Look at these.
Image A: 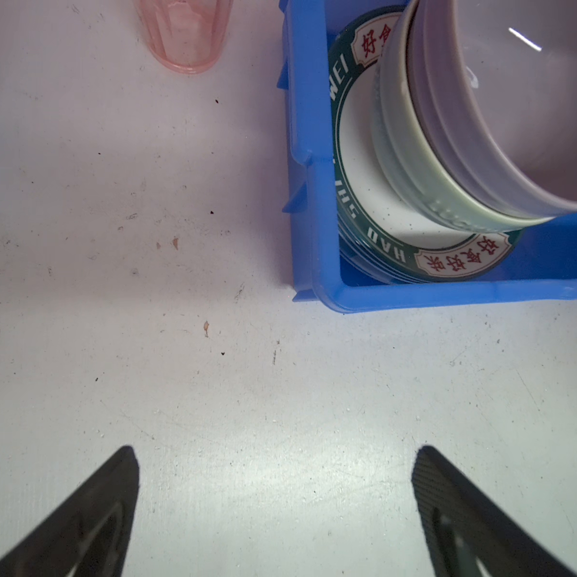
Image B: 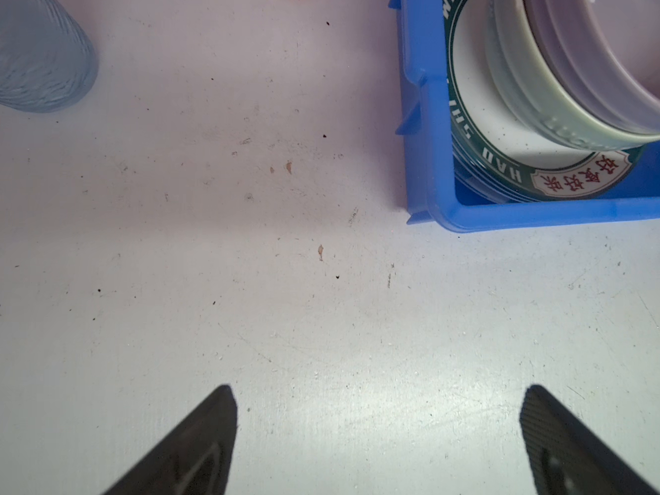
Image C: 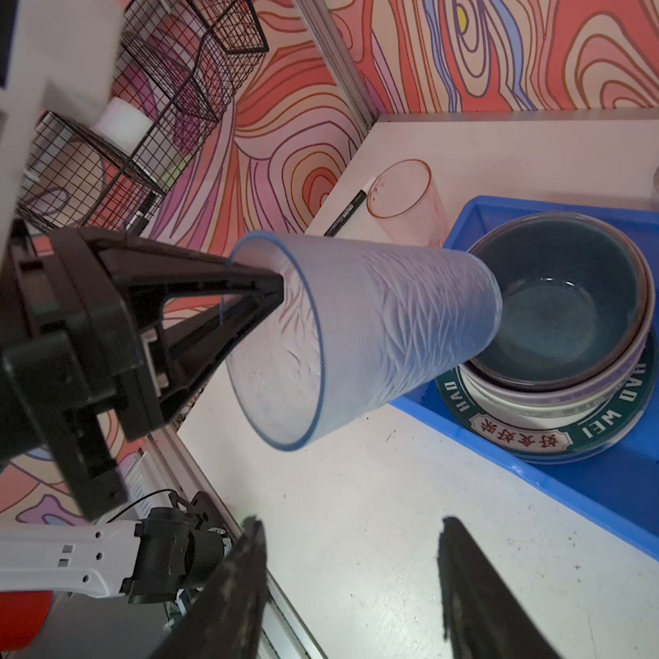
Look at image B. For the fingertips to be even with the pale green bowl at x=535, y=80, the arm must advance 13 centimetres.
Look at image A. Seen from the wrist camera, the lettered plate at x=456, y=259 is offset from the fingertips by 14 centimetres to the right.
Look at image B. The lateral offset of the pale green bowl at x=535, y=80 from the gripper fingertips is 9 centimetres to the right.
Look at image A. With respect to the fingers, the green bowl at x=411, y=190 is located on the right.
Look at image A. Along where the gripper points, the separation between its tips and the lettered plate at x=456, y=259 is 17 centimetres.
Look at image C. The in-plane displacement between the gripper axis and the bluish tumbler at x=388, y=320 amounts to 2 centimetres to the right and 2 centimetres up.
